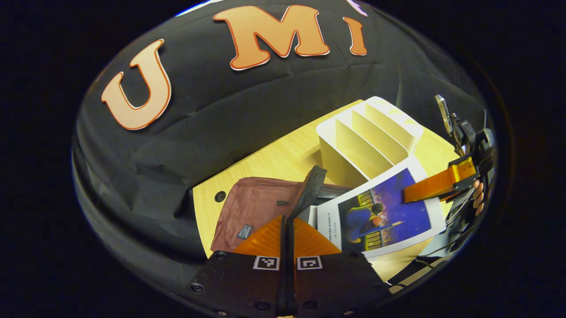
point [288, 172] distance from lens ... 53 cm
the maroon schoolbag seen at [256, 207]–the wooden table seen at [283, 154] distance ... 30 cm
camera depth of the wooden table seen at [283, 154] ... 60 cm
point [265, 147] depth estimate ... 65 cm
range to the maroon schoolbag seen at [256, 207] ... 36 cm
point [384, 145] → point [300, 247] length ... 42 cm
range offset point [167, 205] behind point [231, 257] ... 34 cm
